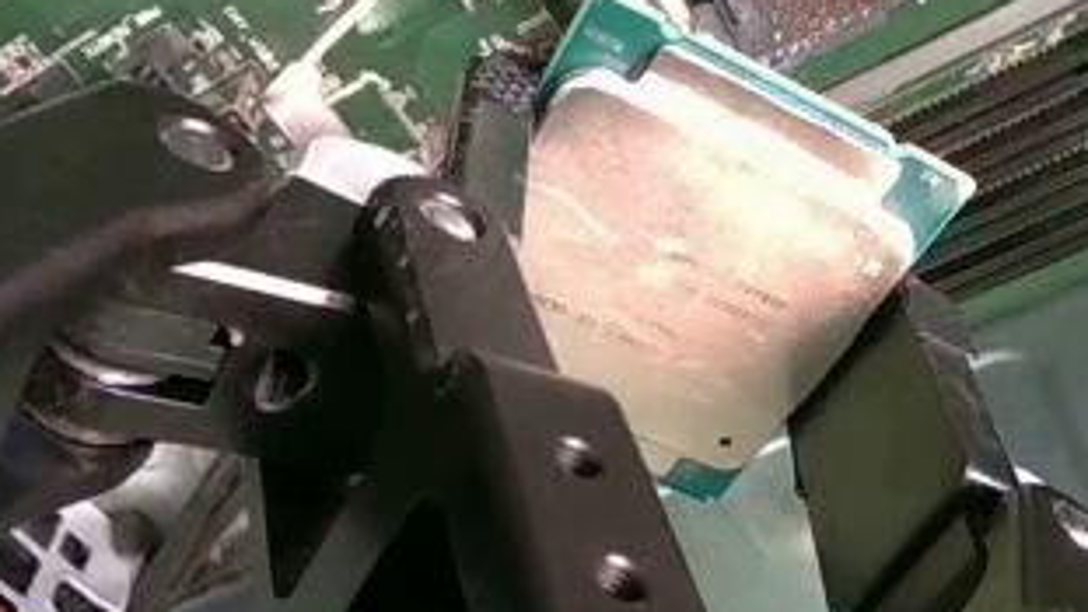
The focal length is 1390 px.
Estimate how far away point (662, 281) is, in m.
0.15
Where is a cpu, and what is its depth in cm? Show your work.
Position in the image: (715, 253)
Edges: (528, 167), (846, 345)
Span in pixels = √((846 - 528)² + (345 - 167)²) = 364 px
Physical span ≈ 4.0 cm
Depth = focal length · physical span / span in pixels = 1390 · 4.0 / 364 = 15.3 cm
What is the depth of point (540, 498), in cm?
8.6
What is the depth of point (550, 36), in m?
0.23
